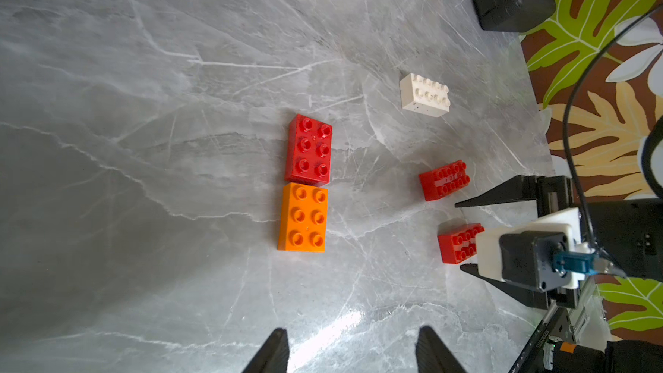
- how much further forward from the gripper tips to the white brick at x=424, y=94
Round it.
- Around 25 cm to go.
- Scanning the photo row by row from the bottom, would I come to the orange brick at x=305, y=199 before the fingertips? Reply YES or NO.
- NO.
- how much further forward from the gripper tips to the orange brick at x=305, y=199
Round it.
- Around 11 cm to go.
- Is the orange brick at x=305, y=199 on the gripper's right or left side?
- It's left for the orange brick at x=305, y=199.
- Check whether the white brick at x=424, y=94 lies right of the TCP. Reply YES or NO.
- YES
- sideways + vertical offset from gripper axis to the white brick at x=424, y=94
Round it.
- Move the gripper 8 cm right and 6 cm up.
